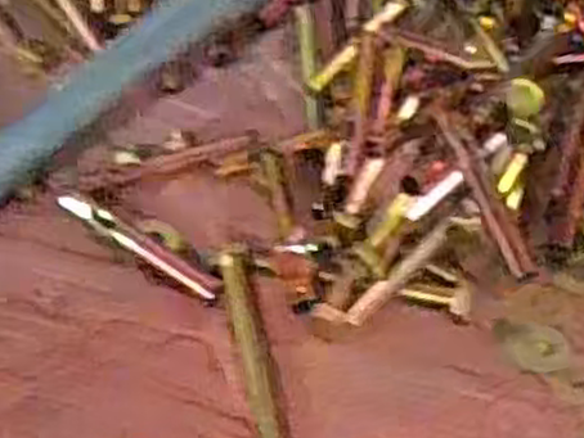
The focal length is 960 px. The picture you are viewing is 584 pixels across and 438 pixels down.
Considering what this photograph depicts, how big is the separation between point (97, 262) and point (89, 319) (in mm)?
28

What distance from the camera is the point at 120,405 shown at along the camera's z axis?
356 mm

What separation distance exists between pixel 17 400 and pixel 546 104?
0.251 m

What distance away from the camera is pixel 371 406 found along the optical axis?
35.1 centimetres

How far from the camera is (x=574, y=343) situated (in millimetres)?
375

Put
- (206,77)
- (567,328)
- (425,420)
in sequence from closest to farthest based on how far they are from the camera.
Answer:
(425,420) → (567,328) → (206,77)

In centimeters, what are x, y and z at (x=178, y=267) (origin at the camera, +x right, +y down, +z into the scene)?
(-4.7, 2.0, 39.9)

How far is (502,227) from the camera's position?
0.389 m

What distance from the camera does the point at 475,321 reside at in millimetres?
380

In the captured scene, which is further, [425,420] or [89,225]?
[89,225]

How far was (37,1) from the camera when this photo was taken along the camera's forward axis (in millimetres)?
539

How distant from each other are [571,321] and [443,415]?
0.246 ft

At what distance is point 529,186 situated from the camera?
414 millimetres

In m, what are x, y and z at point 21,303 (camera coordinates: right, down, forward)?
(-0.107, 0.034, 0.386)

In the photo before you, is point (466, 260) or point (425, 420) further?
point (466, 260)

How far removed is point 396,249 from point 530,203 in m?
0.063

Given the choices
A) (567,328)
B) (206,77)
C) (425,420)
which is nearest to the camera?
(425,420)

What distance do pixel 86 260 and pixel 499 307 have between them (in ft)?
0.561

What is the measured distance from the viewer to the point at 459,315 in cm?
38.1

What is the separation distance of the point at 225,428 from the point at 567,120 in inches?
8.00

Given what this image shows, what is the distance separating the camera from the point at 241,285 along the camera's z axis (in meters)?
0.390

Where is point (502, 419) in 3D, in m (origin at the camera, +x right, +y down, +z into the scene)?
(0.077, 0.073, 0.347)
